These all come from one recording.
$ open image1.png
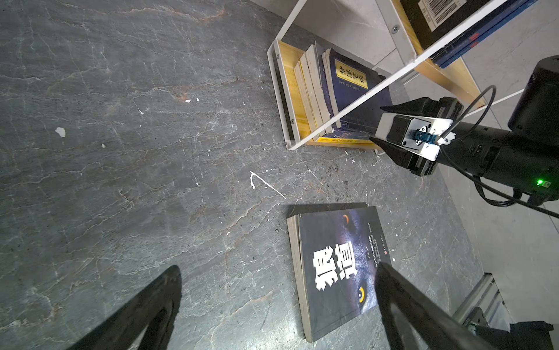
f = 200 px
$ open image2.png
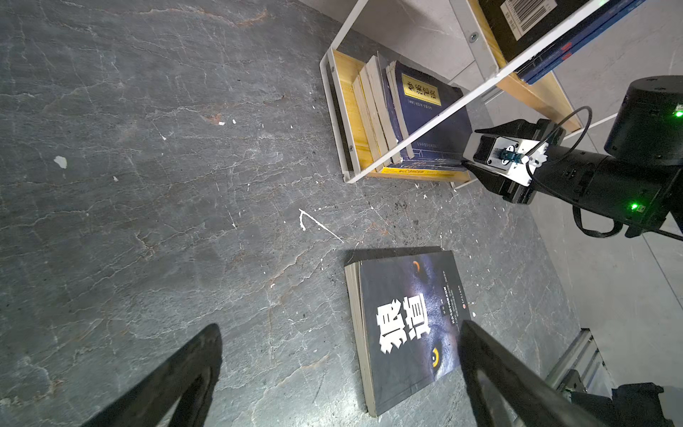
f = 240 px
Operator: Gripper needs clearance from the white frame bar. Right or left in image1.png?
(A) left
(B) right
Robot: (A) left
